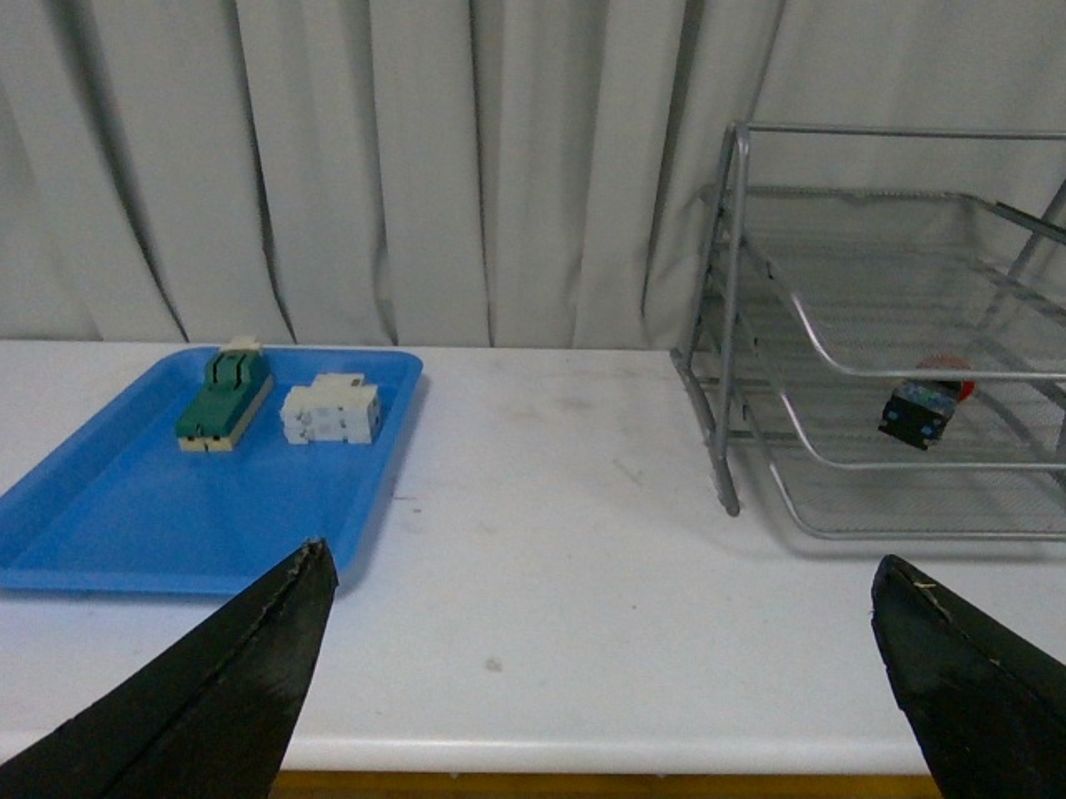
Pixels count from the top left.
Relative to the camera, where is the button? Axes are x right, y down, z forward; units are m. (0.292, -0.003, 0.490)
